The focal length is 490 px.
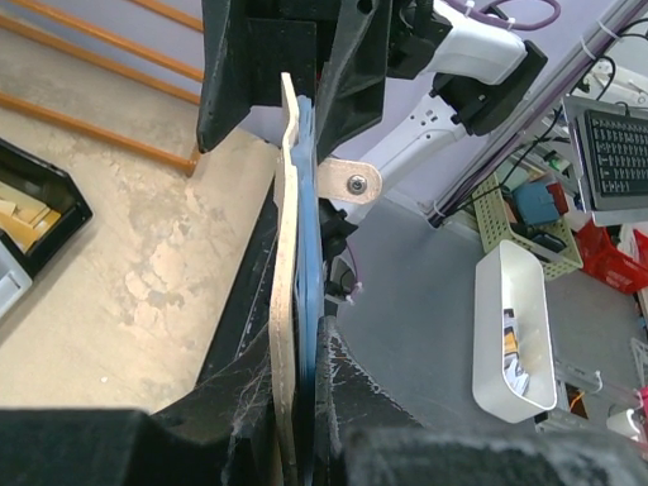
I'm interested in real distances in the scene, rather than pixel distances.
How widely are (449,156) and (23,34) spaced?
2.500ft

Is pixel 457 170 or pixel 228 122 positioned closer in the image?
pixel 228 122

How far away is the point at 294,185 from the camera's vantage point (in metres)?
0.12

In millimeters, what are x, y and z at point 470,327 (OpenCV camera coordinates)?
(264, 152, 881)

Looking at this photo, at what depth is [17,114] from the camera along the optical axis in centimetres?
70.9

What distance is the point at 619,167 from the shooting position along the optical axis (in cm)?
73.4

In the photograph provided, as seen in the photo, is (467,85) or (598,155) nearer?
(467,85)

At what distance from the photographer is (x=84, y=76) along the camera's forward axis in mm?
815

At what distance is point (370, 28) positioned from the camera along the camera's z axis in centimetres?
24.8

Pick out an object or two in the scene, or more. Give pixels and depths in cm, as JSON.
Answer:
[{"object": "card holder", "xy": [289, 253], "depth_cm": 10.6}]

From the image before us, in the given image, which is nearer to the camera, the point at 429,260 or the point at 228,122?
the point at 228,122

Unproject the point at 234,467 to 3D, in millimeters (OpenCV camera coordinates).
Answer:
(-8, 21, 46)

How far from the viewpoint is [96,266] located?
2.067ft

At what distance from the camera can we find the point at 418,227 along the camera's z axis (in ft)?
3.24

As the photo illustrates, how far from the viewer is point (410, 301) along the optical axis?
84.8 cm

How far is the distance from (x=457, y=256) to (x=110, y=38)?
714mm

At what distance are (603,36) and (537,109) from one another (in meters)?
0.14

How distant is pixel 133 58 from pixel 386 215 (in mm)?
532
